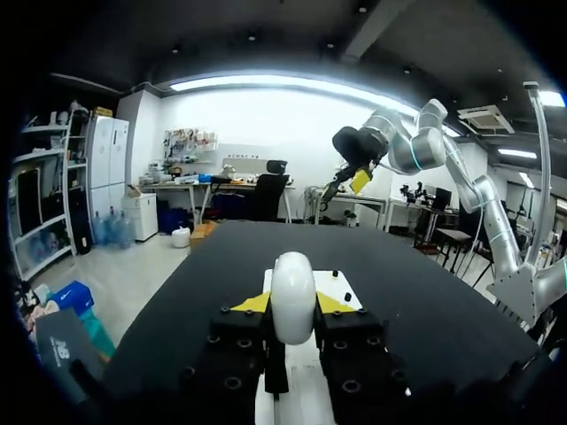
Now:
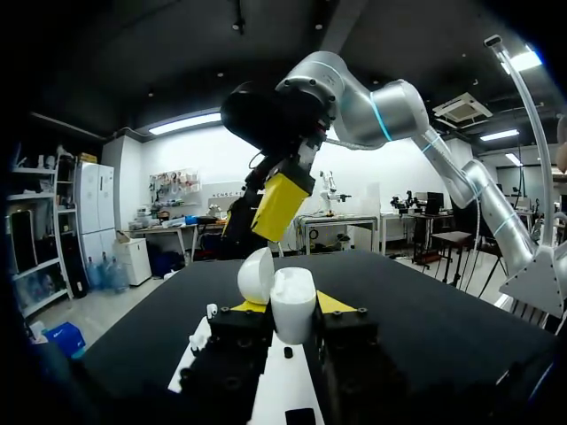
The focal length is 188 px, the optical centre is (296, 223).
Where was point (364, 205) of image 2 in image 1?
[375, 187]
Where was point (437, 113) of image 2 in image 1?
[461, 116]
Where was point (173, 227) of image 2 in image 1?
[185, 184]
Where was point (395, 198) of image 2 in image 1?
[405, 187]
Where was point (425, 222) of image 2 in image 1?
[430, 216]
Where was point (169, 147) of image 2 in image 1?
[189, 103]
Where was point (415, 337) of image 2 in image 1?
[426, 299]
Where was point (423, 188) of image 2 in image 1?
[434, 182]
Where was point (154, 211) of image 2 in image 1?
[166, 166]
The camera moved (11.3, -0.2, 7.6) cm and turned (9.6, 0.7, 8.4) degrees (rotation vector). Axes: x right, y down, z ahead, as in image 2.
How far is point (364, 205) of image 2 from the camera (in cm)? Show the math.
Match in image 1: (375, 187)
Lens distortion: too large to triangulate
Depth ≈ 306.9 cm
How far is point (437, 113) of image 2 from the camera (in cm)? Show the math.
Match in image 1: (461, 116)
Lens distortion: too large to triangulate
Depth ≈ 223.0 cm
